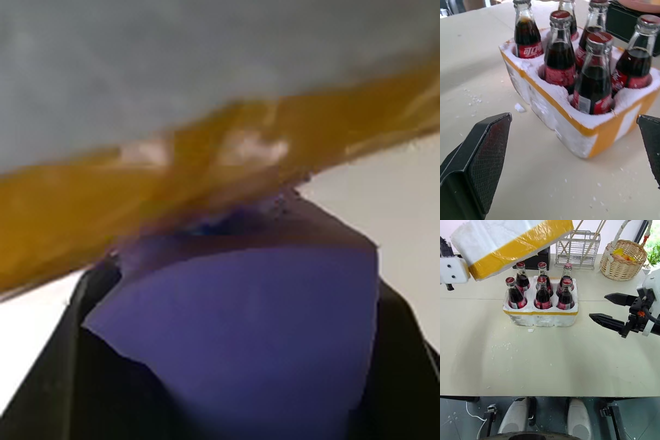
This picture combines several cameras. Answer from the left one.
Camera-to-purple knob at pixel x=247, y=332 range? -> 6.8cm
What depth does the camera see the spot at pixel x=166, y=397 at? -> 6.9cm
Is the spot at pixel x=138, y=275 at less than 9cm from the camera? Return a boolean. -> true
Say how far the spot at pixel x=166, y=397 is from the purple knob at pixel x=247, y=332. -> 0.9cm
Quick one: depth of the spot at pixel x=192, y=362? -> 6.8cm
